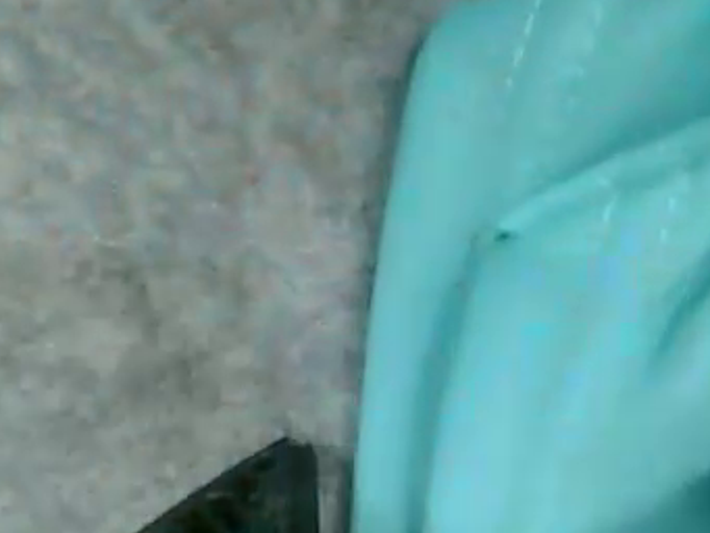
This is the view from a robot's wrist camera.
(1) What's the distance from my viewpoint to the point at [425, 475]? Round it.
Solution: About 12 centimetres from the camera.
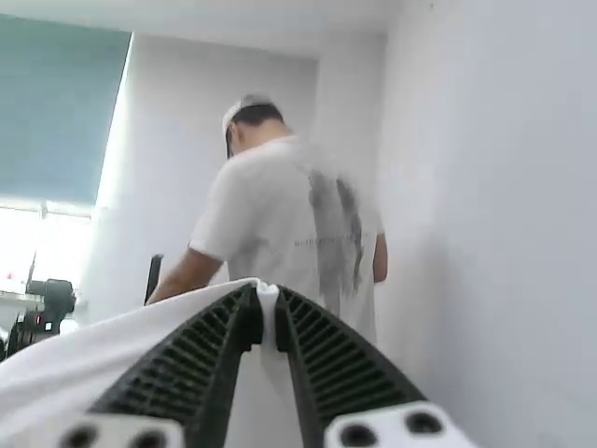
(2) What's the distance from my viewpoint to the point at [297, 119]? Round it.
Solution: About 241 centimetres from the camera.
